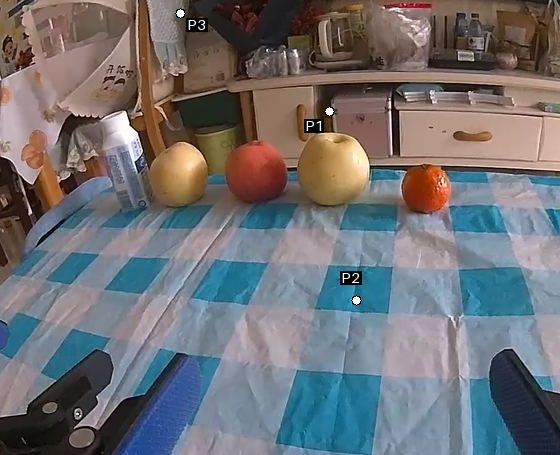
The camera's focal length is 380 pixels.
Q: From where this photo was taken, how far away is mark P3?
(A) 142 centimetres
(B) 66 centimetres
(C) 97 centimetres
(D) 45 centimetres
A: (A)
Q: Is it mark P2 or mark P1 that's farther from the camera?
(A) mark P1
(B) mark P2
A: (A)
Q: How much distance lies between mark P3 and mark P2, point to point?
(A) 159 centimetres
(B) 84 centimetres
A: (A)
